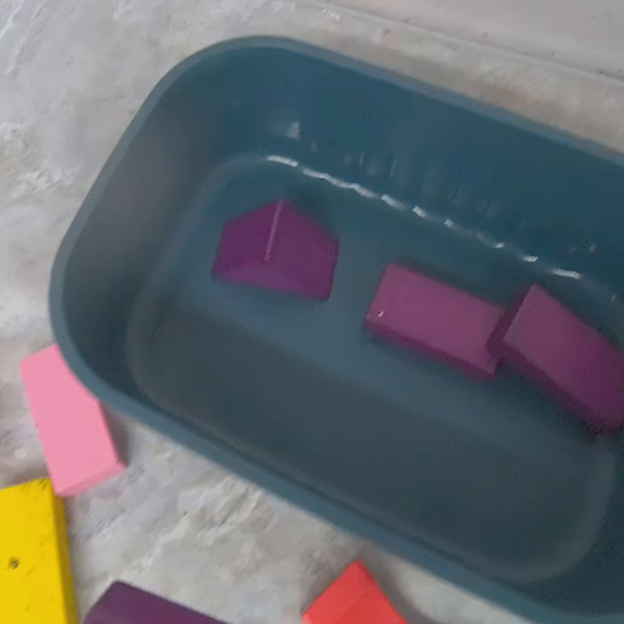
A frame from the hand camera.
Input: If this photo were rotated 90 degrees counterclockwise, would the purple brick near (542, 342) end up below or above the purple cube near (280, 253)?
Output: above
Input: After spinning the image a half circle, would the teal oblong plastic storage bin near (573, 525) lie right or left of centre?
Output: left
Input: Is it untrue that the purple brick near (542, 342) is not left of the purple cube near (280, 253)?
Output: no
